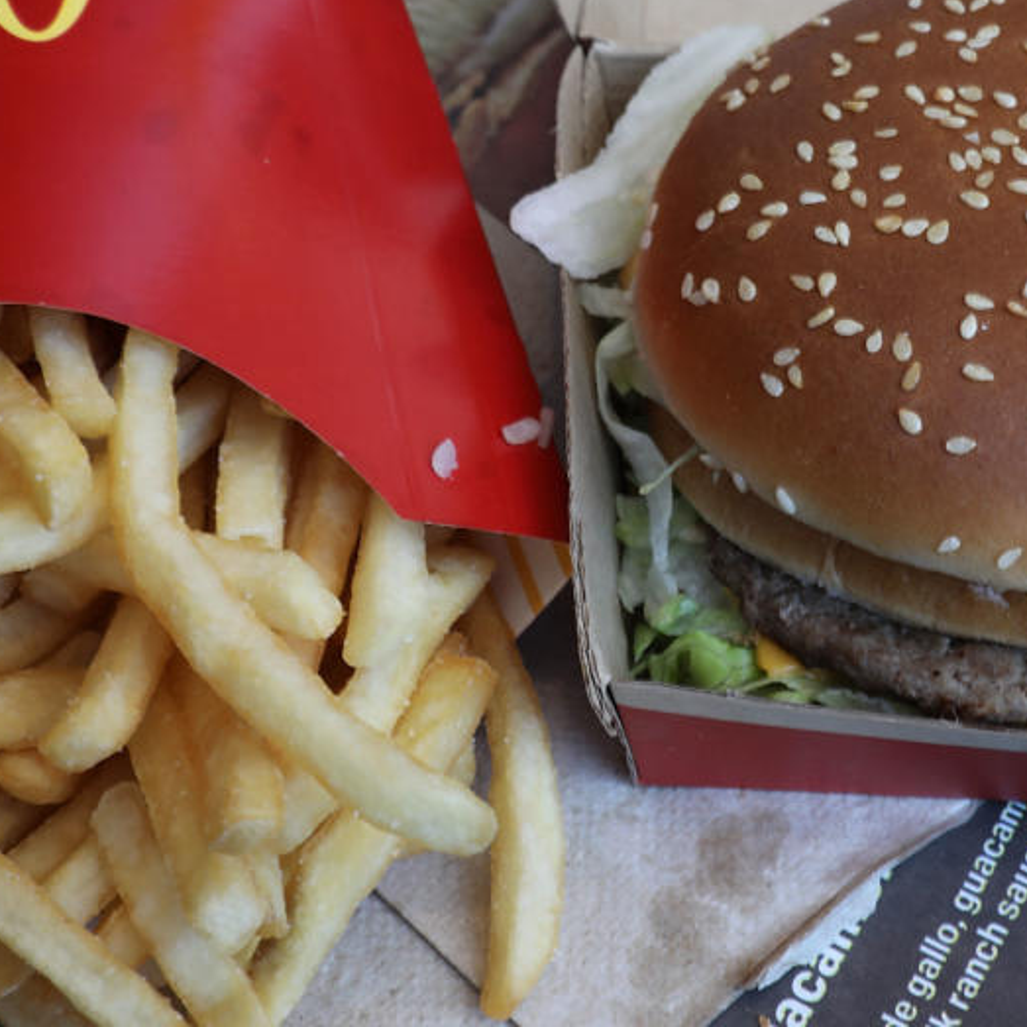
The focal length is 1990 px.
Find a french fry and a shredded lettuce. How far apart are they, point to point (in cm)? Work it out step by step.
French fry: at (252, 641), depth ~ 20.8 cm
Shredded lettuce: at (629, 160), depth ~ 27.4 cm
Offset in the image plane ~ 7.1 cm
Depth offset = 27.4 - 20.8 = 6.6 cm
Distance = sqrt(offset in the image plane**2 + depth offset**2) = sqrt(7.1**2 + 6.6**2) = 9.7 cm
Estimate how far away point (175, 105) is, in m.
0.236
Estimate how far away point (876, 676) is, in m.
0.236
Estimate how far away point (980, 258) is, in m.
0.221
